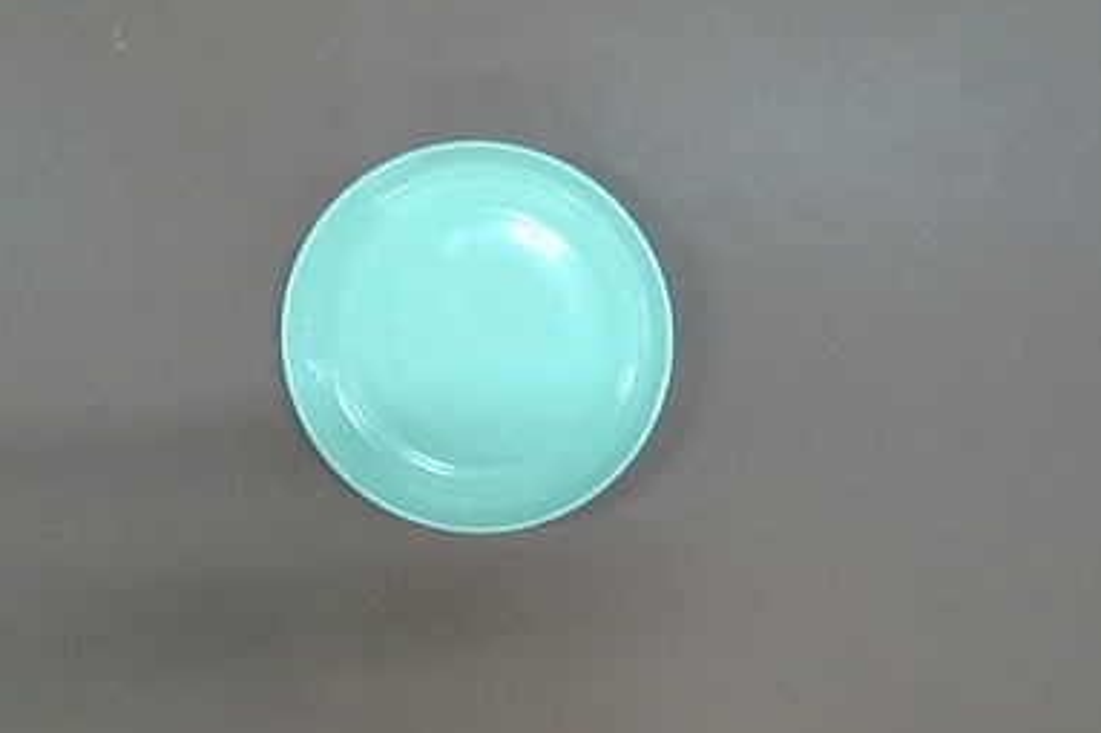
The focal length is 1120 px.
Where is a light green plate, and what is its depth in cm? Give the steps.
Location: (472, 329)
Endpoints: (283, 336), (671, 336)
Span in pixels = 671 − 283 = 388 px
Actual span ≈ 19.8 cm
Depth = focal length × actual span ÷ span in pixels = 1120 × 19.8 ÷ 388 = 57.2 cm
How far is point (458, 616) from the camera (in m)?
0.611
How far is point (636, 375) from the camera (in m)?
0.580
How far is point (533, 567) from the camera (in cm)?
60.7
